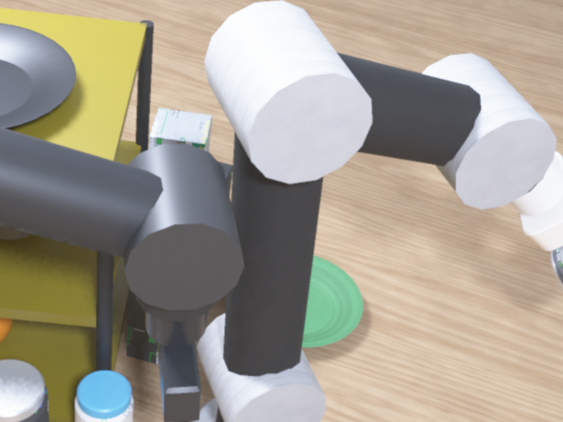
Q1. Camera-to-spot at (31,243) range? Tell me briefly.
A1. About 110.4 cm.

Q2. Camera-to-jar at (103,405) range? Tell me briefly.
A2. About 101.6 cm.

Q3. Camera-to-spot at (390,94) range? Tell me briefly.
A3. About 85.1 cm.

Q4. Camera-to-spot at (211,112) range? Tell me briefly.
A4. About 166.9 cm.

Q5. Camera-to-spot at (26,53) range? Tell me briefly.
A5. About 106.6 cm.

